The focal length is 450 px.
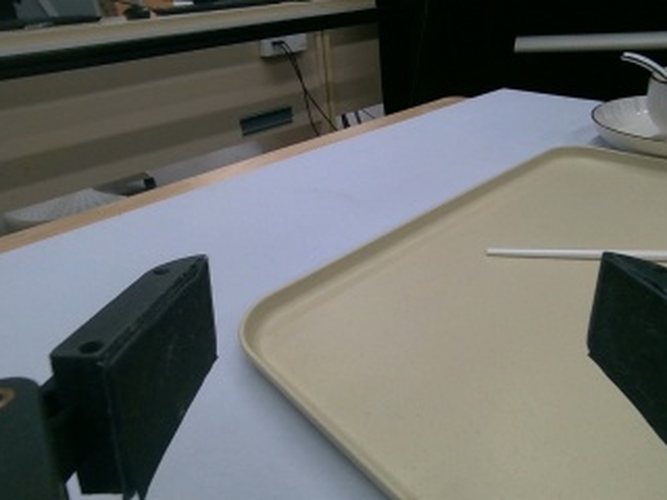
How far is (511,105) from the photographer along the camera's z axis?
24.43 inches

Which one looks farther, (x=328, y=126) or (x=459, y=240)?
(x=328, y=126)

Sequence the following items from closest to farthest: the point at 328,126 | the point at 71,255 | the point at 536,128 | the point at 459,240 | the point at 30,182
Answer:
the point at 459,240, the point at 71,255, the point at 536,128, the point at 30,182, the point at 328,126

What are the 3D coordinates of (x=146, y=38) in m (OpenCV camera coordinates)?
(-0.433, -0.492, 1.066)

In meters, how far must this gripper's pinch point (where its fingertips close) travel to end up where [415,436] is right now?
0.100

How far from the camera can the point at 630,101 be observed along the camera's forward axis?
1.580ft

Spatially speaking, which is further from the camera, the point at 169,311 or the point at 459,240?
the point at 459,240

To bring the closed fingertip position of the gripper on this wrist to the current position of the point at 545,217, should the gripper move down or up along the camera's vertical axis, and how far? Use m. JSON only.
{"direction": "up", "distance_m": 0.031}

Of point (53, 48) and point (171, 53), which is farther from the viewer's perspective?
point (171, 53)

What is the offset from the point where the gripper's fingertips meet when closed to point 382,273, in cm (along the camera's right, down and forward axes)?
(1.7, 0.8, 17.5)

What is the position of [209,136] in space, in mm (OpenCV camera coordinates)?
(-390, -358, 1445)

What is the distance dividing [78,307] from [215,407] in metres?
0.141

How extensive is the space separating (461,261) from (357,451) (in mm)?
157

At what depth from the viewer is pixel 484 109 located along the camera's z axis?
612 mm

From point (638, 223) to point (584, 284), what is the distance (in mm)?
93

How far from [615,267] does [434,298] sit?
0.176 m

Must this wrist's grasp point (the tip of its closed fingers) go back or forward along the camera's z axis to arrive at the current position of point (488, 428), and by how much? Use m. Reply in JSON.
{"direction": "forward", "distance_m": 0.069}

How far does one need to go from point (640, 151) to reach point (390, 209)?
0.231 meters

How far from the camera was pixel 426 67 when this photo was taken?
4.285 ft

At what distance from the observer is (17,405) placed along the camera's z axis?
0.196ft

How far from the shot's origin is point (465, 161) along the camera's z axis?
44.9cm

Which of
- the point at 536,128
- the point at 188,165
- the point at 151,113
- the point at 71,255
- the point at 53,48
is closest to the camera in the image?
the point at 71,255

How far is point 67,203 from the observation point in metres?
1.310

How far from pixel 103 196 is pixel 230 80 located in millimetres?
514

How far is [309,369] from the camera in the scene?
222 millimetres

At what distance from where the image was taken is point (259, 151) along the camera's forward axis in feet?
5.139

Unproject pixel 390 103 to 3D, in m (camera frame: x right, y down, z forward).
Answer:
(0.193, -0.491, 1.506)
